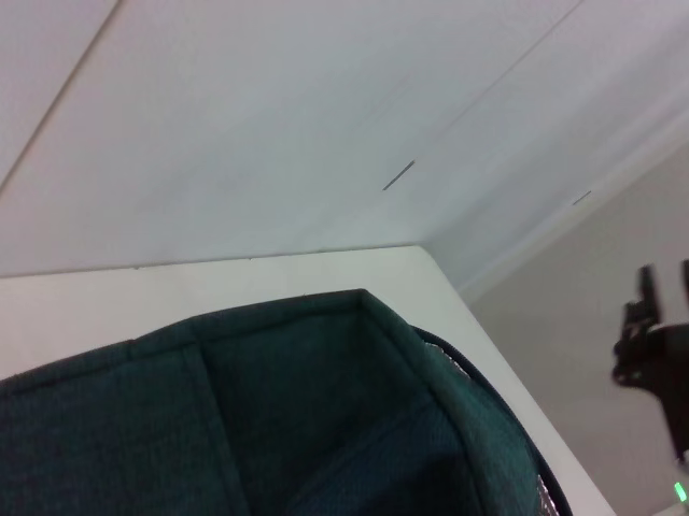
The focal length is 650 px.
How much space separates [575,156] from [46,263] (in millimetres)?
735

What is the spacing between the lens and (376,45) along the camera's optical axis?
1.355 ft

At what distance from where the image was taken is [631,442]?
4.607ft

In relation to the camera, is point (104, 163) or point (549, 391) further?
point (549, 391)

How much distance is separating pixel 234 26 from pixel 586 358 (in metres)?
1.300

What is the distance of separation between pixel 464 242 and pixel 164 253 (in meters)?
0.614

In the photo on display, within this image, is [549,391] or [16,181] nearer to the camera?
[16,181]

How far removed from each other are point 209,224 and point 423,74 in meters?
0.195

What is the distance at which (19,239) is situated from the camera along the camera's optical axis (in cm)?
39.0

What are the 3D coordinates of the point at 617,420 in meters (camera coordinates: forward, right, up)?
(1.416, 0.597, -0.343)

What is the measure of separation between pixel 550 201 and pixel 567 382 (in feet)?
1.783

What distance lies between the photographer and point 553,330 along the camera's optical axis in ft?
4.830

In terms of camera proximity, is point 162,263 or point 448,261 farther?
point 448,261

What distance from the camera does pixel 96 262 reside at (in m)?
0.461

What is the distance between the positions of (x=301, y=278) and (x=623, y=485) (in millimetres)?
1111

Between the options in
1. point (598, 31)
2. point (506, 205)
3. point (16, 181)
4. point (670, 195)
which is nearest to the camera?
point (16, 181)

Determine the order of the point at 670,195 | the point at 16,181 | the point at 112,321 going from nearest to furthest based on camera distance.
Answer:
the point at 16,181 → the point at 112,321 → the point at 670,195

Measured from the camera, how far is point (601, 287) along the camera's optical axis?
1.411 metres

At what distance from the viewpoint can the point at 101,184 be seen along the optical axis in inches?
15.17

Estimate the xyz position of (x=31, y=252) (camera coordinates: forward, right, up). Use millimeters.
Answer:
(408, -189, 5)

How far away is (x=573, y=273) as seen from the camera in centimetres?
143.8

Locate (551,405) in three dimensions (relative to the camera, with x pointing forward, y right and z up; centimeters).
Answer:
(148.6, 48.0, -32.7)

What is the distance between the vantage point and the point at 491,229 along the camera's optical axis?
1.040 meters
